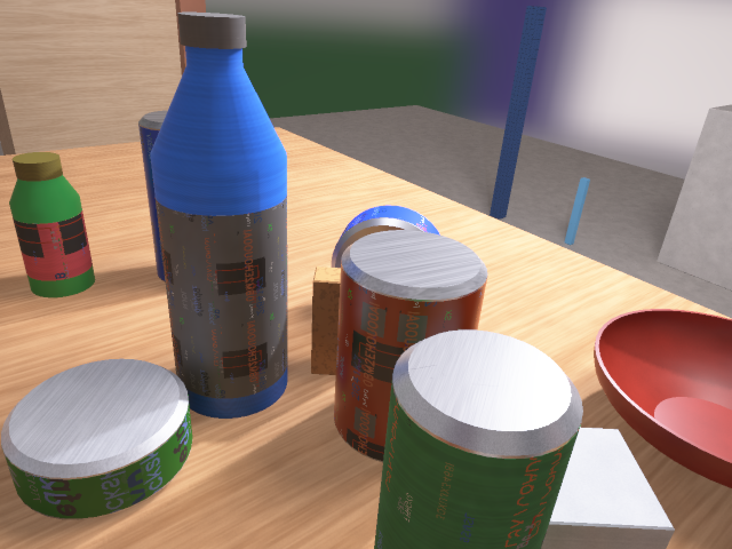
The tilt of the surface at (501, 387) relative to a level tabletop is 0 deg.
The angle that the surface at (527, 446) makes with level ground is 45 deg.
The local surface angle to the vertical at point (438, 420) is 45 deg.
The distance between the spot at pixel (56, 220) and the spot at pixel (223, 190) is 215 mm.
